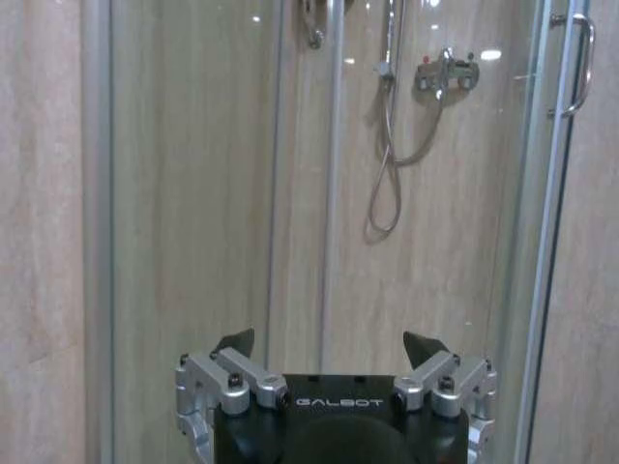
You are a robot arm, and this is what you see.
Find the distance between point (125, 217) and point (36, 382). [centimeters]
Approximately 24.8 centimeters.
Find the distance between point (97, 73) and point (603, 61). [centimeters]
Approximately 134.1 centimeters.
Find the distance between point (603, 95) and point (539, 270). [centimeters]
Approximately 60.1 centimeters.
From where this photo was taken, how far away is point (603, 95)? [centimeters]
The depth is 97.8 centimeters.
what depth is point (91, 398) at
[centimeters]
Approximately 62.1 centimeters.
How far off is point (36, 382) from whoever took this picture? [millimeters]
Somewhere near 533 millimeters.
